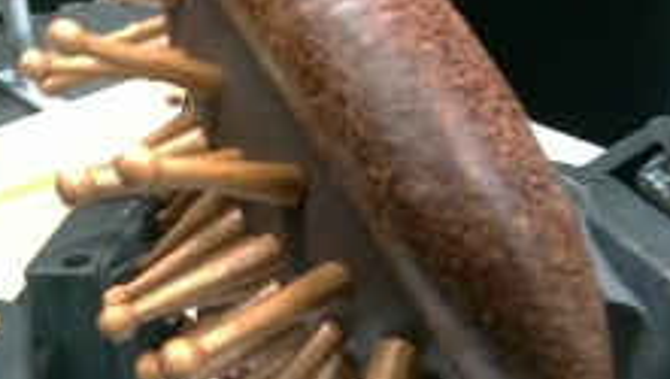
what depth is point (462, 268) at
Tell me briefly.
From the viewpoint of this photo, point (462, 268) is 62 mm away.
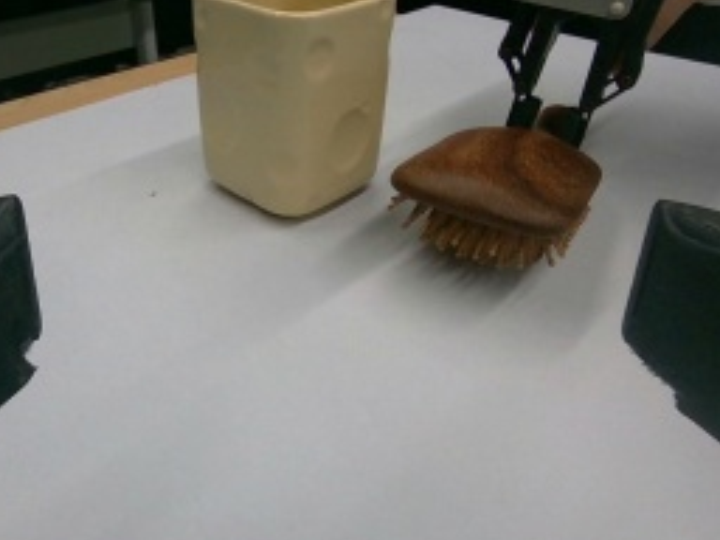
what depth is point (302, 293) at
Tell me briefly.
From the viewpoint of this photo, point (302, 293) is 282 mm away.
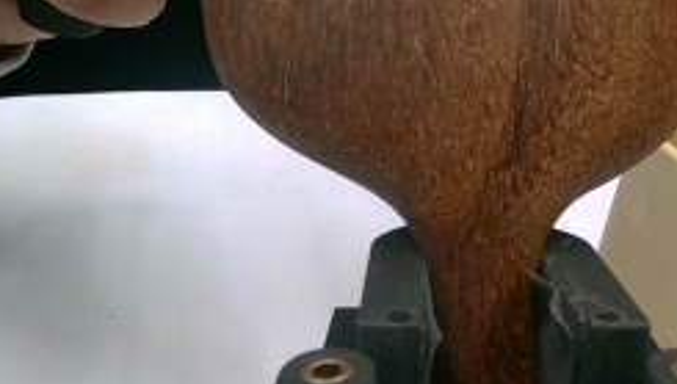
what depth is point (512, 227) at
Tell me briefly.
From the viewpoint of this photo, point (512, 227) is 77 mm away.
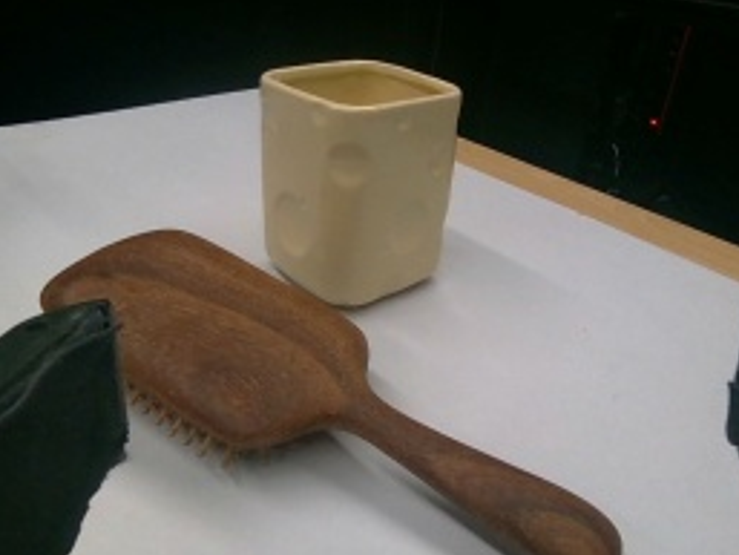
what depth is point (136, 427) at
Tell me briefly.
From the viewpoint of this photo, point (136, 427) is 252 mm away.
